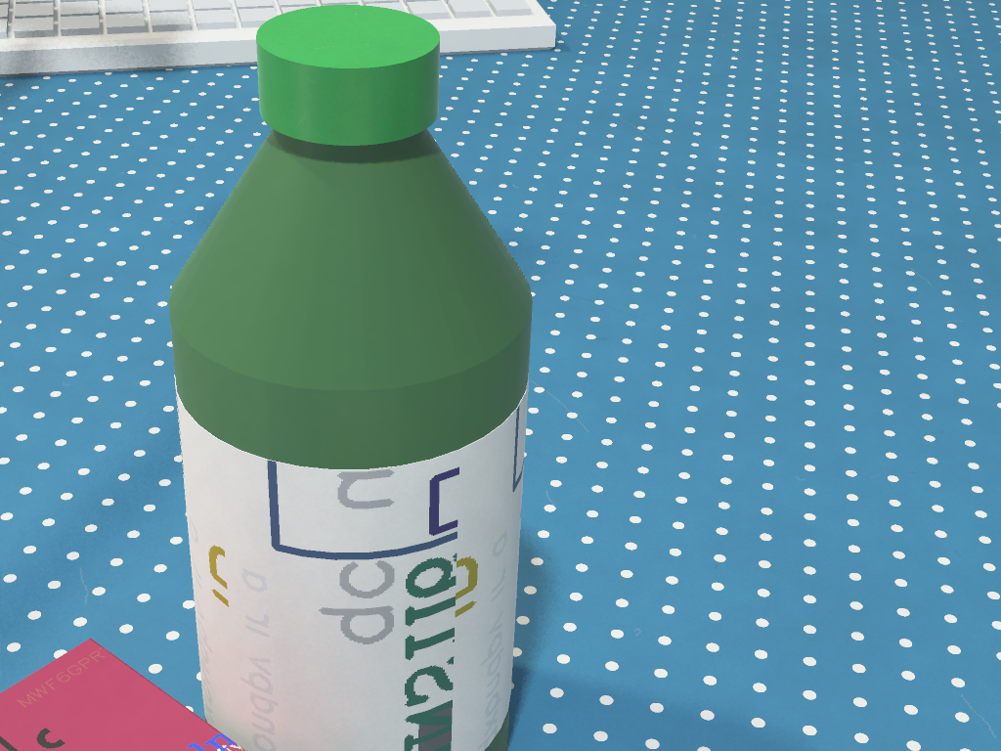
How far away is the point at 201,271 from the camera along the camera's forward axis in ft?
0.867

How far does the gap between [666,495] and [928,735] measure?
10.1 centimetres

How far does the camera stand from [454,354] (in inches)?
10.10

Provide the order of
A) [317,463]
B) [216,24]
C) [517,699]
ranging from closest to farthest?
1. [317,463]
2. [517,699]
3. [216,24]

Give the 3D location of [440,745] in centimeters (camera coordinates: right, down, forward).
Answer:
(-1.2, 7.2, 30.1)

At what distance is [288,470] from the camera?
26.1cm

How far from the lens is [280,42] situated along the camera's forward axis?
24.8cm

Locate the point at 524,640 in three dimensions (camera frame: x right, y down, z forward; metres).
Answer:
(0.006, 0.063, 0.365)

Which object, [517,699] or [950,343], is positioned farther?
[950,343]

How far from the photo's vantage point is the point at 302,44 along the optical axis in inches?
9.76

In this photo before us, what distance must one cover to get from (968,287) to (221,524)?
0.329m

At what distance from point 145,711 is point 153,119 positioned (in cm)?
36.1

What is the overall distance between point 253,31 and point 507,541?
43.0cm

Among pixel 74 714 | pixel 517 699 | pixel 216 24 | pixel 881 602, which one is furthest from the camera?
pixel 216 24

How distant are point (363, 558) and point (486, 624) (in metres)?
0.037

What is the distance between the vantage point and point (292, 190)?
252mm

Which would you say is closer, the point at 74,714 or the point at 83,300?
the point at 74,714

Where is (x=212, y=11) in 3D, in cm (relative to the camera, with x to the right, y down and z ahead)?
(-12.7, -16.0, 67.8)

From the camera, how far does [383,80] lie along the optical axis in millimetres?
242

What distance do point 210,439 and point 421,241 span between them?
52 mm

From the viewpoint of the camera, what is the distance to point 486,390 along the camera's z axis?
0.264 metres

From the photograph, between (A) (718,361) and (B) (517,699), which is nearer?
(B) (517,699)

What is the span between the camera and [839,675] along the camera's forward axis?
35.9 centimetres
